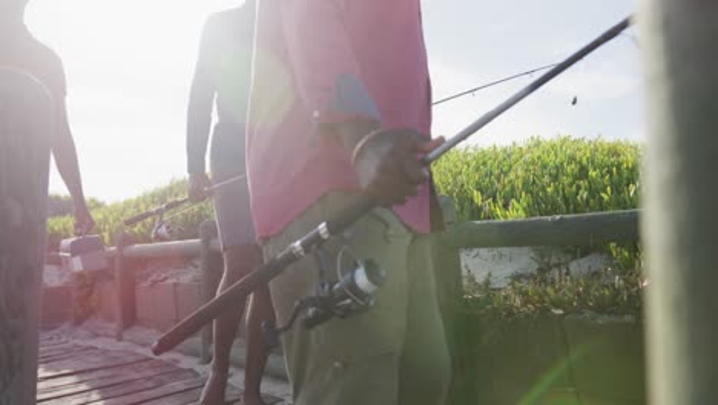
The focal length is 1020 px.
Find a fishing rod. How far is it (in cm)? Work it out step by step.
Location: (355, 210)
Edge pixels: (152, 349), (626, 22)
Span in the image = sqrt((626 - 152)^2 + (349 - 22)^2) = 576 px
Actual span ≈ 106.2 cm
Distance = focal length * actual span / span in the image = 1020 * 106.2 / 576 = 188.1 cm
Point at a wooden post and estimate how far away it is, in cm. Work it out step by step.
Location: (207, 279)
Edge pixels: (206, 362), (209, 221)
Span in the image = sqrt((209 - 206)^2 + (362 - 221)^2) = 141 px
Actual span ≈ 52.9 cm
Distance = focal length * actual span / span in the image = 1020 * 52.9 / 141 = 382.7 cm
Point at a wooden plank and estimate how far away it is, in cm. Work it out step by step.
Location: (105, 379)
Edge pixels: (37, 395), (178, 368)
Span in the image = sqrt((178 - 37)^2 + (395 - 368)^2) = 144 px
Actual span ≈ 52.1 cm
Distance = focal length * actual span / span in the image = 1020 * 52.1 / 144 = 369.0 cm
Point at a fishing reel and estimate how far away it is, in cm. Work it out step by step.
Location: (333, 295)
Edge pixels: (264, 338), (379, 267)
Span in the image = sqrt((379 - 264)^2 + (338 - 267)^2) = 135 px
Actual span ≈ 24.1 cm
Distance = focal length * actual span / span in the image = 1020 * 24.1 / 135 = 182.1 cm
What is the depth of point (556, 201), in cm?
328.2
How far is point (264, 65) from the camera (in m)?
1.958
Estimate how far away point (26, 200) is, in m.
1.945
